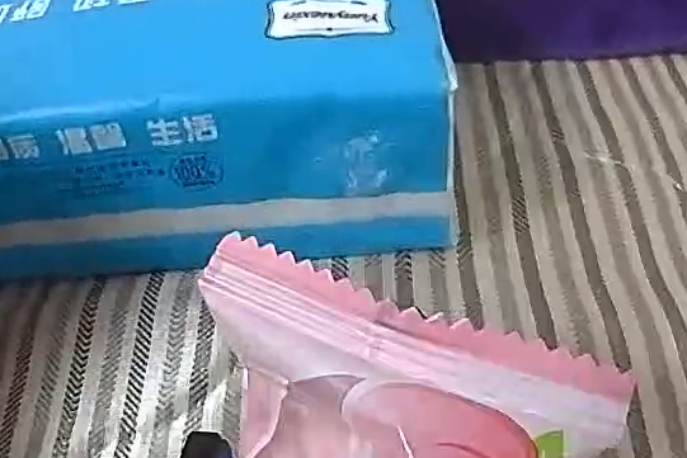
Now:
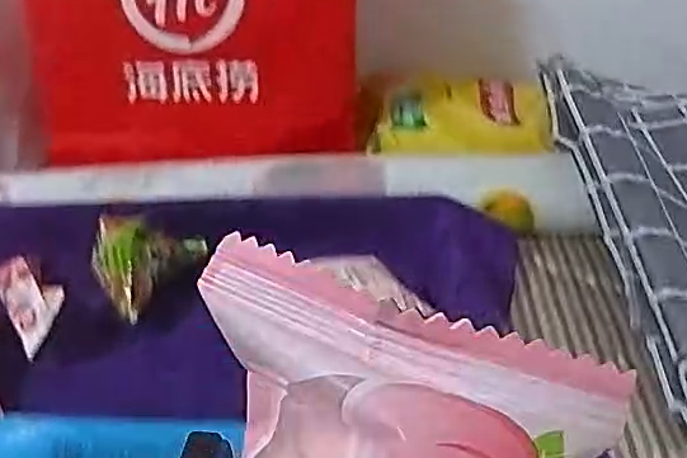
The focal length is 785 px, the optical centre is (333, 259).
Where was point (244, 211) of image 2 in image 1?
out of view
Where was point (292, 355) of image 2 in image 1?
moved
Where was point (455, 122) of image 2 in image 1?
out of view
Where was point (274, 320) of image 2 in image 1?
moved
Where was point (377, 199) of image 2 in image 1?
out of view
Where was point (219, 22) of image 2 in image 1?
out of view
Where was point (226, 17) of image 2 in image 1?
out of view
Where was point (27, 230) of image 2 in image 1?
out of view
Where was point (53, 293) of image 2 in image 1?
out of view
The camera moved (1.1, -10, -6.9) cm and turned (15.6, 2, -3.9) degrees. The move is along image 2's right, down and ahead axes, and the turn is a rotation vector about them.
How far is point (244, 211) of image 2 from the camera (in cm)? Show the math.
Same point in image 1: out of view, so can't triangulate
Depth by eye ~ 48.3 cm
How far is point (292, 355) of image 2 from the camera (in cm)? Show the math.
Same point in image 1: it moved, so can't triangulate
Depth by eye ~ 9.8 cm
